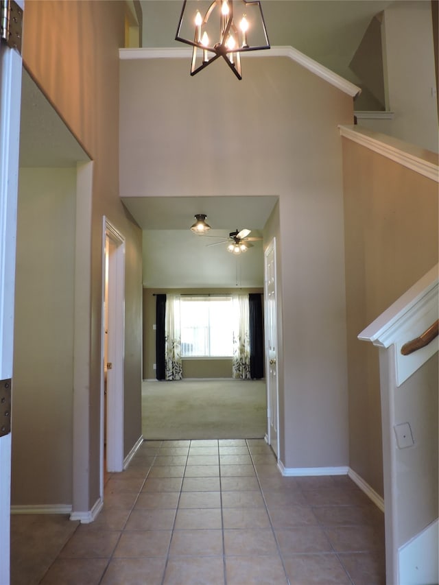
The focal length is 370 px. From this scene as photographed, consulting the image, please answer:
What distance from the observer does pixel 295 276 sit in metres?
3.17

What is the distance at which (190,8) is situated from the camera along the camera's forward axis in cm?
471

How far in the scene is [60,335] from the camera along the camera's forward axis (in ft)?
8.36

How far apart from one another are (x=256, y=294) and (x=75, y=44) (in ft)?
24.9

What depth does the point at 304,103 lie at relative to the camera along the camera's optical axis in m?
3.28

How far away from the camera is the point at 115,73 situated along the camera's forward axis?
3.15 m

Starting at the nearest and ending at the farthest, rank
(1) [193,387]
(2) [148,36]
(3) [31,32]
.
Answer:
(3) [31,32] < (2) [148,36] < (1) [193,387]

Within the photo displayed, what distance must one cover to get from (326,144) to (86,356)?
2.62 metres

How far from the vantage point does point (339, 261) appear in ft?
10.5

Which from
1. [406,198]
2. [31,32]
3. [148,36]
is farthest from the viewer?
[148,36]

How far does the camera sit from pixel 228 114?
3254 mm

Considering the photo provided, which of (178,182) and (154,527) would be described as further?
(178,182)

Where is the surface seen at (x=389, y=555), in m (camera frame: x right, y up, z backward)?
(0.69, -1.07, -1.52)

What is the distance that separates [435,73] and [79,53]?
404cm

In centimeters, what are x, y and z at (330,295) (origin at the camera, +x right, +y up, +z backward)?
(94, -3, -317)

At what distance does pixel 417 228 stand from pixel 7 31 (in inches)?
80.2

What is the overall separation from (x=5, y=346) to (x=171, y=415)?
486 cm

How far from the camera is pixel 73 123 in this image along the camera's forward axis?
7.16 feet

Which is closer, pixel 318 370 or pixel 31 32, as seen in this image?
pixel 31 32

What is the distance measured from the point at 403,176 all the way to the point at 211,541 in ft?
8.02

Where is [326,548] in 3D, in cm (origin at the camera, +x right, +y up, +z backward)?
(59, -142, -206)

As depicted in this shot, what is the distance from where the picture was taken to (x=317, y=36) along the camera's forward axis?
16.8 ft

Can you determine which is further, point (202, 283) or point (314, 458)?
point (202, 283)
